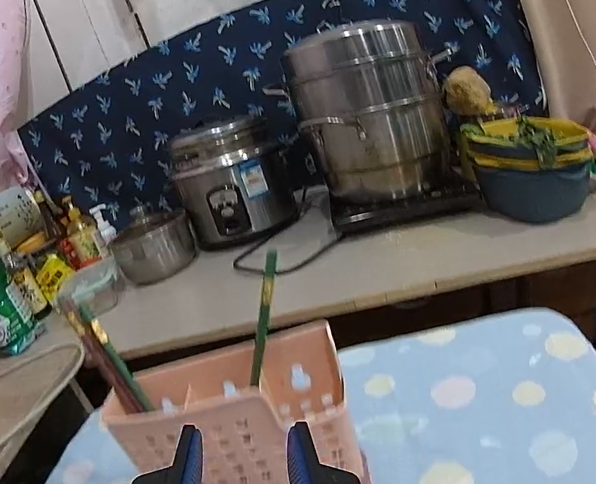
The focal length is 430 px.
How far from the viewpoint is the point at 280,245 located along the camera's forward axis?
0.853m

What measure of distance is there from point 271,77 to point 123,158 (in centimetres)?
47.1

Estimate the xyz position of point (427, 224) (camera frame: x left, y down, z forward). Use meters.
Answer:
(-0.234, -0.038, 0.751)

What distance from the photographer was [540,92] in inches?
34.47

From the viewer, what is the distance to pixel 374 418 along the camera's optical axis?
1.314 ft

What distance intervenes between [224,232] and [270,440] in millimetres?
638

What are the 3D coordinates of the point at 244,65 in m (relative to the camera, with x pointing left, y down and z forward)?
(0.120, -0.453, 1.020)

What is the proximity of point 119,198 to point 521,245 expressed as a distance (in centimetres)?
107.0

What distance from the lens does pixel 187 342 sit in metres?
0.610

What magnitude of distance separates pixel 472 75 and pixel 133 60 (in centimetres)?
81.9

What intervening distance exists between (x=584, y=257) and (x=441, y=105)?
0.371 meters

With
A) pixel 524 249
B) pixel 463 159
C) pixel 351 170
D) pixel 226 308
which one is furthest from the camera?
pixel 463 159

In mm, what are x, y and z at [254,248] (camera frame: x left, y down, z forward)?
(87, 14, 866)

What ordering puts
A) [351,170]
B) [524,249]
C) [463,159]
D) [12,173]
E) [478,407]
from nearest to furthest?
[478,407] → [524,249] → [351,170] → [463,159] → [12,173]

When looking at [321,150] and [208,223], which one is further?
[208,223]

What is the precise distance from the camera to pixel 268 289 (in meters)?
0.315

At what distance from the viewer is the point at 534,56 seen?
33.86 inches

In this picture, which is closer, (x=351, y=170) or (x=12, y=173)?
(x=351, y=170)

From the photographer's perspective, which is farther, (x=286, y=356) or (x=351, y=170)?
(x=351, y=170)

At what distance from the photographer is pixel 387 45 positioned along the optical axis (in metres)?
0.658

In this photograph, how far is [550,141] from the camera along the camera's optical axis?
55.9cm

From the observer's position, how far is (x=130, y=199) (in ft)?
3.968

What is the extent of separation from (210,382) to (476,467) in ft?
0.789
